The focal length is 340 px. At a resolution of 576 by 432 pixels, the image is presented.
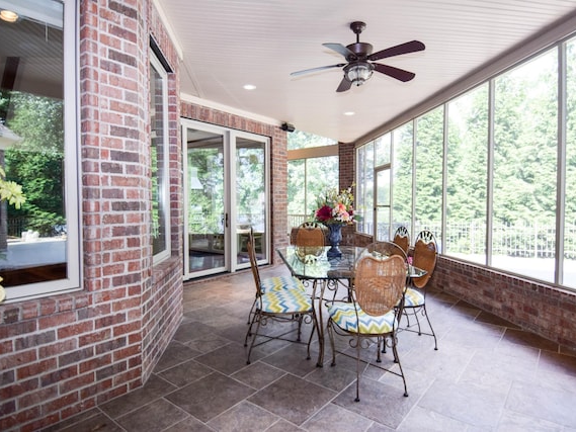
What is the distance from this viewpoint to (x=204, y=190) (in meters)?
5.48

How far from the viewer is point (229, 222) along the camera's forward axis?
226 inches

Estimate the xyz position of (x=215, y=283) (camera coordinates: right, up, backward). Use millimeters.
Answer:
(-1111, -1035, -5154)

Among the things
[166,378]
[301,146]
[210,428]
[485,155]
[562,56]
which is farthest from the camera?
[301,146]

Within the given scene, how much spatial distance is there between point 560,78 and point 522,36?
1.80 ft

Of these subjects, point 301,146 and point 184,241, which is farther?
point 301,146

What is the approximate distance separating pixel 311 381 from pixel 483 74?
3.78 m

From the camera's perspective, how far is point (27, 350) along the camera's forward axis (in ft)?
5.81

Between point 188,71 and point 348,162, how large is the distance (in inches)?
208

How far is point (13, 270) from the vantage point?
1.94 metres

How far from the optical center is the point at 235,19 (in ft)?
9.40

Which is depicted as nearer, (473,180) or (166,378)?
(166,378)

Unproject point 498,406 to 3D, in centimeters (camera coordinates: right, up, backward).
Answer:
(127, -114, -203)

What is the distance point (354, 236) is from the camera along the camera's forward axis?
27.4 feet

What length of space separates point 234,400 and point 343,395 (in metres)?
0.69

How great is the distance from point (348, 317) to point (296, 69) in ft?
9.56

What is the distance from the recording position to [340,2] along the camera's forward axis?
8.45 ft

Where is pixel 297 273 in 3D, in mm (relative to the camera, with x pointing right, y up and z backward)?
(70, -437, -2560)

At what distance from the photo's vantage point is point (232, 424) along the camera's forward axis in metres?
1.87

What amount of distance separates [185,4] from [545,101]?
3348 millimetres

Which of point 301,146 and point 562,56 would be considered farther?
point 301,146

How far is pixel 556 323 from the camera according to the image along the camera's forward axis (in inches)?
115

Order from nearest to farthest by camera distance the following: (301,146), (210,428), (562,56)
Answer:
1. (210,428)
2. (562,56)
3. (301,146)
